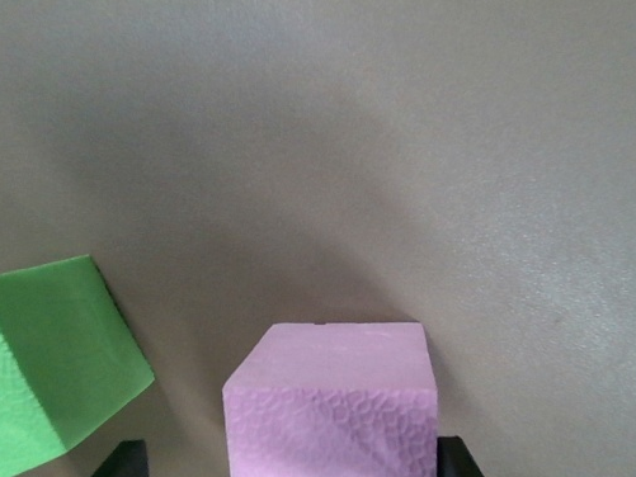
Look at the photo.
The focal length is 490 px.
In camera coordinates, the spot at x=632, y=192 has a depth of 174 millimetres.
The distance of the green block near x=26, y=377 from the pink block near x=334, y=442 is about 98 millimetres.
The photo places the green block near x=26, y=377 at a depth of 150 millimetres.
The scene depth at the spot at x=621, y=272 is 178 millimetres.
